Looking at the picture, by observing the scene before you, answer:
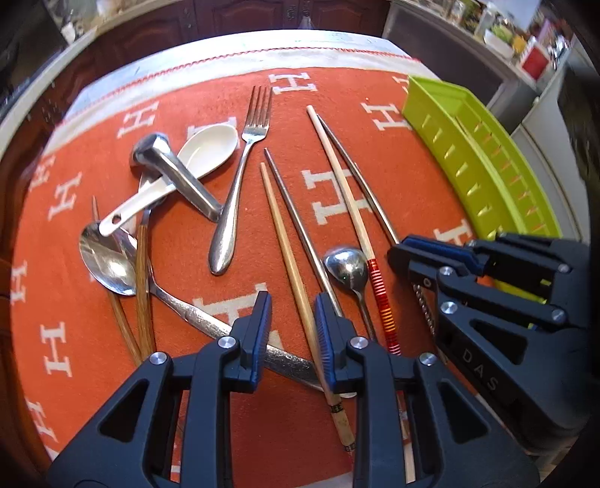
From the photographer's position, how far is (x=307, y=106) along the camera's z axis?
0.190 m

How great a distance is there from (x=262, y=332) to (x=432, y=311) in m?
0.111

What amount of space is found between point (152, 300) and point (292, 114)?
185 millimetres

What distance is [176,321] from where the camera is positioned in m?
0.118

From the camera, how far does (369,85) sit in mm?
225

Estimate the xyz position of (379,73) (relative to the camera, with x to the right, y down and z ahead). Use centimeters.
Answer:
(11.8, -22.3, 24.3)

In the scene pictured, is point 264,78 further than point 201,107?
Yes

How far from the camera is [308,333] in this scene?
0.120 meters

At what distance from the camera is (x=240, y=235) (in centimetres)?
14.1

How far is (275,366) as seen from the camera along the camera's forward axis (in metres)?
0.112

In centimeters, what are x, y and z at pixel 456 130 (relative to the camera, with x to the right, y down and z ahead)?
(13.5, -8.7, 14.1)

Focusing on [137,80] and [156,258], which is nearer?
[156,258]

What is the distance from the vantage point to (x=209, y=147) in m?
0.157

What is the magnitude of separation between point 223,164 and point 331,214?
0.285 feet

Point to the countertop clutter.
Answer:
[498,33]

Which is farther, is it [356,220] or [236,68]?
[236,68]

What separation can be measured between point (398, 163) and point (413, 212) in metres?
0.048

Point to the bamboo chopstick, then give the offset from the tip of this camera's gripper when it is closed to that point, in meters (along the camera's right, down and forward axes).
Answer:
(296, 282), offset (0.002, -0.009, 0.000)

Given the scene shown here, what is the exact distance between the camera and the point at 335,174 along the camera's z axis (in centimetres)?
16.2
